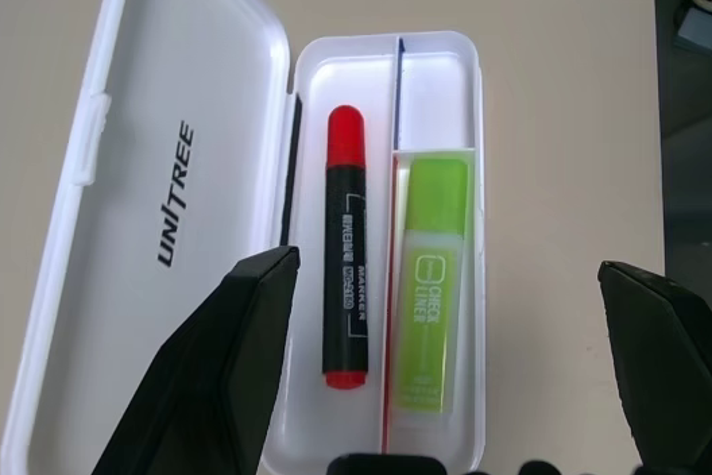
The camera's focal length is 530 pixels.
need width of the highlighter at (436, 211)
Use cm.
Maybe 2.4 centimetres.
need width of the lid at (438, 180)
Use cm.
Maybe 2.5 centimetres.
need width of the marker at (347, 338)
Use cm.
Maybe 1.6 centimetres.
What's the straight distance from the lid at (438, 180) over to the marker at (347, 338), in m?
0.076 metres or so.
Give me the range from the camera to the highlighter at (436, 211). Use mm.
Estimated at 221 millimetres.
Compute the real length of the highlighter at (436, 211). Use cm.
That's around 11.0 centimetres.
